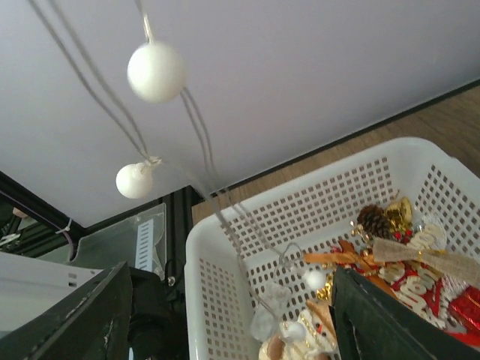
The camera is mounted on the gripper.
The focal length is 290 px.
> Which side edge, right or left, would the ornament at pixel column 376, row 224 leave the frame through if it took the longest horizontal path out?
left
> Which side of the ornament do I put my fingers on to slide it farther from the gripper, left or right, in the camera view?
left
